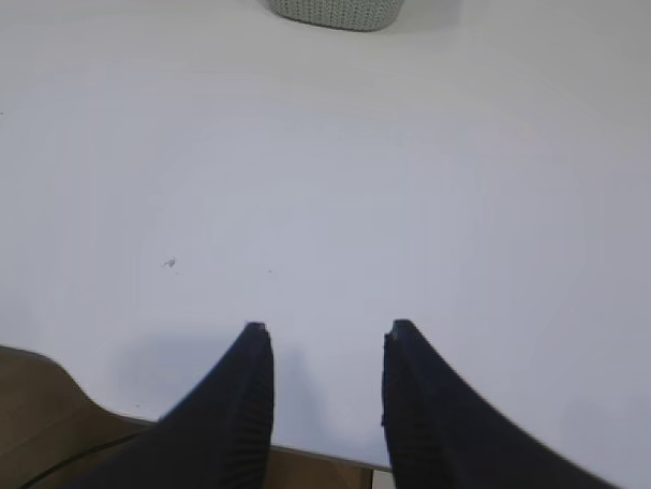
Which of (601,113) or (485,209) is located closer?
(485,209)

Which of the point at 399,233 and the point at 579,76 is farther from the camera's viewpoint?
the point at 579,76

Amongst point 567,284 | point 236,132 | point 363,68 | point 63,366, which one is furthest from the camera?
point 363,68

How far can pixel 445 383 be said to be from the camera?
0.089 metres

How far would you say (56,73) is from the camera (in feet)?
1.375

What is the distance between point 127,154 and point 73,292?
0.110 metres

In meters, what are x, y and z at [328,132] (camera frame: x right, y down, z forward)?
(0.003, -0.088, 0.411)

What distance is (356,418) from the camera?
0.309 metres

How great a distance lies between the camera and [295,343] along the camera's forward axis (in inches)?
12.85

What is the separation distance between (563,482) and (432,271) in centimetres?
29.8

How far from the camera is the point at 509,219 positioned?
0.383 meters

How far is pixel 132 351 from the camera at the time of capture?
0.317 metres

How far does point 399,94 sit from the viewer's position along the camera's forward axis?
437mm

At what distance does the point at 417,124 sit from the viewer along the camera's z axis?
421 mm

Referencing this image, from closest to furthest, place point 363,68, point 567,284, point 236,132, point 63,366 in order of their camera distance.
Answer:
point 63,366, point 567,284, point 236,132, point 363,68

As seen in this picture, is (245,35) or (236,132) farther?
(245,35)

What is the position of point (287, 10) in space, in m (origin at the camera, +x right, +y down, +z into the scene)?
(-0.033, -0.208, 0.462)

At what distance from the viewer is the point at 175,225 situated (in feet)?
1.181

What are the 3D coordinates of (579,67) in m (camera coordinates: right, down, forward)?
(0.229, -0.160, 0.469)

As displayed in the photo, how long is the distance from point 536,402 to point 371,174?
0.189 metres

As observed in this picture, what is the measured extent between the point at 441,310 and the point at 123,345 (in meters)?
0.198

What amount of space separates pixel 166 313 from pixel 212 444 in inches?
10.63

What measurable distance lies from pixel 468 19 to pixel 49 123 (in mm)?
372
